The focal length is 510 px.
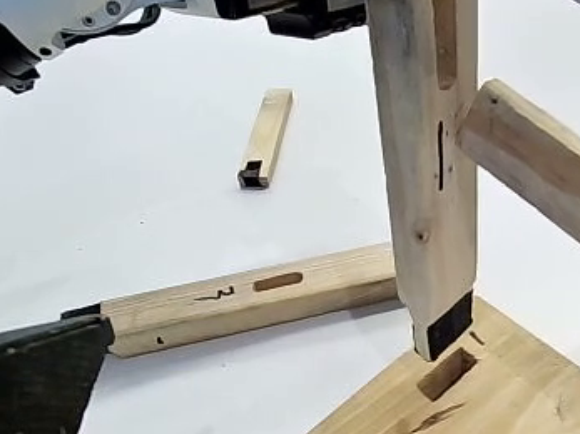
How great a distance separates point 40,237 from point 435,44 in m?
0.355

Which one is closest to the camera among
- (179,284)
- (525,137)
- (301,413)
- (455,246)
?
(525,137)

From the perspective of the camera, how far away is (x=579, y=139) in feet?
0.478

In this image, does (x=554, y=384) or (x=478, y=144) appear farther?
(x=554, y=384)

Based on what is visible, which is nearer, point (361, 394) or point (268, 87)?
point (361, 394)

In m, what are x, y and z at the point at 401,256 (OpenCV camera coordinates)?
(0.044, 0.015, 0.197)

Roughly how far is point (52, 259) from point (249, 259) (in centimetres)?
14.9

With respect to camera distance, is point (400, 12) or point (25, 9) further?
point (25, 9)

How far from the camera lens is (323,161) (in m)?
0.442

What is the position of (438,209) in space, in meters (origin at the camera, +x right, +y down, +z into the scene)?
(0.056, -0.003, 0.187)

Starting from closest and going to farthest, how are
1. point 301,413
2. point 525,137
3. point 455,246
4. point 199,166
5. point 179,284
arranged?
1. point 525,137
2. point 455,246
3. point 301,413
4. point 179,284
5. point 199,166

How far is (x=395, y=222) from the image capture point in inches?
7.63

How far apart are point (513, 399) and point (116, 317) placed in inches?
9.03

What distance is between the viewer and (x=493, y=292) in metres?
0.309

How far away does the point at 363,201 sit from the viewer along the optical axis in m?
0.395

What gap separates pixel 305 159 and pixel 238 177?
2.43 inches

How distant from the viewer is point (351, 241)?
14.35 inches

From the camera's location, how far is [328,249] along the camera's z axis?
1.185ft

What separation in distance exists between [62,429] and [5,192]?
444mm

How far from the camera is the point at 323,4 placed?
0.638 feet

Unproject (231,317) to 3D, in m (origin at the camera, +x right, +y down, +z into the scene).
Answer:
(-0.035, 0.061, 0.304)

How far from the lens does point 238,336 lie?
31.4 centimetres

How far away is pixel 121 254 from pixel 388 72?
28.2 cm
